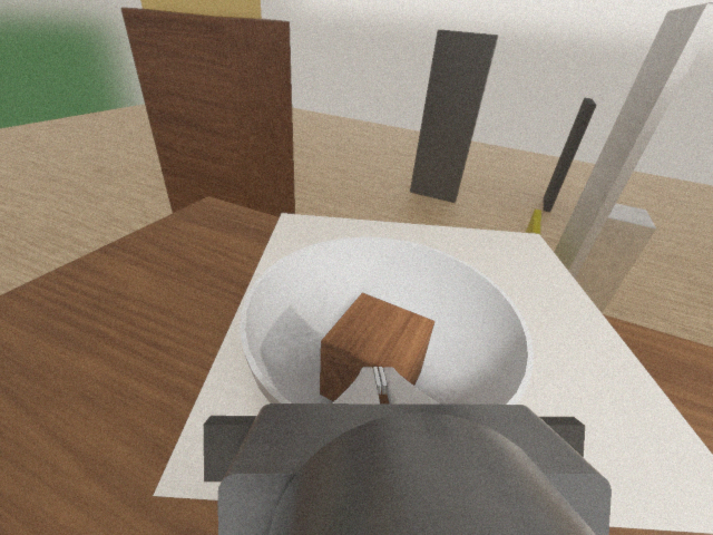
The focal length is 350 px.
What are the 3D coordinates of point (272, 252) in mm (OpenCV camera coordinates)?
(-93, -17, 390)

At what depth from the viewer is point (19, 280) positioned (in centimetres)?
166.7

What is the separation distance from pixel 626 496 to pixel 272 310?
0.808 feet

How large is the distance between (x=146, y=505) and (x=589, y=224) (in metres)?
1.469

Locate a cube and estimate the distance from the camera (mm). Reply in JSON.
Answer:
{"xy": [372, 344], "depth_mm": 209}

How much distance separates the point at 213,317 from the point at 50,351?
0.114m

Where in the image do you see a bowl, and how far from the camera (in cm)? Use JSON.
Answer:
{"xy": [406, 276], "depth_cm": 29.9}

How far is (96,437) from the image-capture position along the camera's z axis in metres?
0.213

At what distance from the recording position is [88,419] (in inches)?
8.74

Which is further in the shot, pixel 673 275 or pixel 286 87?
pixel 673 275

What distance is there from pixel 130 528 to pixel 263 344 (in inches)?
4.34

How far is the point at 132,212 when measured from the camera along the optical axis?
227.3 centimetres

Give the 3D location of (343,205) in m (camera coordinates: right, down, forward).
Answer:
(-0.094, -0.453, 2.584)

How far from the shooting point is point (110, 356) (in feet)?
0.861

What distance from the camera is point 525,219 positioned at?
2.626 meters

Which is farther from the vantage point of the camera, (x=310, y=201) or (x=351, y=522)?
(x=310, y=201)

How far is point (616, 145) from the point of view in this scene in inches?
49.48

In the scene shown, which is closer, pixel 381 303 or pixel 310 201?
pixel 381 303

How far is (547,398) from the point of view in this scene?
0.852 ft
